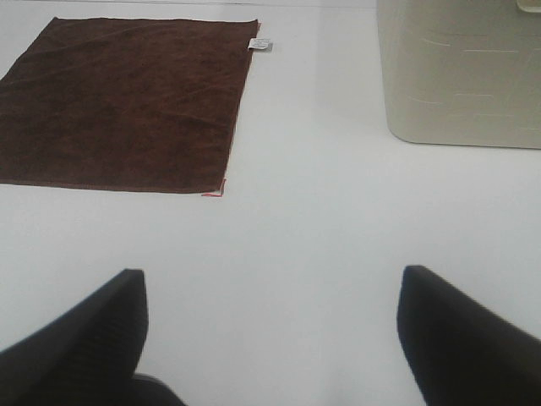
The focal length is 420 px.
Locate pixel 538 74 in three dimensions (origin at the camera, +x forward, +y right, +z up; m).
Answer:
(0.380, 0.239, 0.102)

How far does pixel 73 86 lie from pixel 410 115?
41.7cm

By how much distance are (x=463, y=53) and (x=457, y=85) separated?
3.6 cm

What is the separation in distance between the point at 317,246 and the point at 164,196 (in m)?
0.166

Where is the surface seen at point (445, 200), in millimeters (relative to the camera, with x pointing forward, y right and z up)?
(430, 177, -13)

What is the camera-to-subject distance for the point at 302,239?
1.329 feet

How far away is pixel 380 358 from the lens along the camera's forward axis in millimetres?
336

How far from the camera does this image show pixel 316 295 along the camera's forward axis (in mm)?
370

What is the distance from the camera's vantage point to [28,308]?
14.53 inches

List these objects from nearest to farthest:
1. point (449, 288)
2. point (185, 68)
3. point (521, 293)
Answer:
1. point (449, 288)
2. point (521, 293)
3. point (185, 68)

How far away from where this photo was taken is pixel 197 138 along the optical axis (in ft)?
1.605

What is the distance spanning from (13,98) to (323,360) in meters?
0.485

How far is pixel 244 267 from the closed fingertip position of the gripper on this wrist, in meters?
0.272

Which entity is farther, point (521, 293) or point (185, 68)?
point (185, 68)

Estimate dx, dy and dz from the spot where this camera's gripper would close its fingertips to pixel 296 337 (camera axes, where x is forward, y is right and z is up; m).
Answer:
(0.228, 0.021, -0.091)

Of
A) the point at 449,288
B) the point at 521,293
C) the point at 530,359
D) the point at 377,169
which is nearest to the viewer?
the point at 530,359

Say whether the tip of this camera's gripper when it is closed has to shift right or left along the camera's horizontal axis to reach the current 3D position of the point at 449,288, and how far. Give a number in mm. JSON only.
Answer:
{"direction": "right", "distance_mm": 42}

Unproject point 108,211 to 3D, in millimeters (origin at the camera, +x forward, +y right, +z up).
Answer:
(430, -164, -23)

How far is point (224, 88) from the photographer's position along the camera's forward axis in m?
0.543

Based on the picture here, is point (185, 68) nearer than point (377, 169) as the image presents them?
No

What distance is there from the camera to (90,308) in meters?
0.093

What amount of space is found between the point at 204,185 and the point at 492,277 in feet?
0.941

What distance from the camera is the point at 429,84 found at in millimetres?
405

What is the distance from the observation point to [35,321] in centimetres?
36.1

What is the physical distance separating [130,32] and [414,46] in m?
0.423

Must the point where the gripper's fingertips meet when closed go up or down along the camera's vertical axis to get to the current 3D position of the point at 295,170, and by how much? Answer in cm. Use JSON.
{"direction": "up", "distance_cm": 5.1}

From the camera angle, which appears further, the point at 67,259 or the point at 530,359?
the point at 67,259
